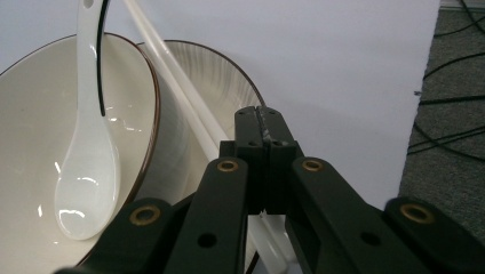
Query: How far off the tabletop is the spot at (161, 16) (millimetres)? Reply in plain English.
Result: Its height is 0 millimeters.
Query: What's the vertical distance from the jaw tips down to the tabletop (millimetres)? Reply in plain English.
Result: The tips are 33 millimeters up.
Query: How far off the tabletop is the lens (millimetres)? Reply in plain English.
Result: The camera is at 137 millimeters.
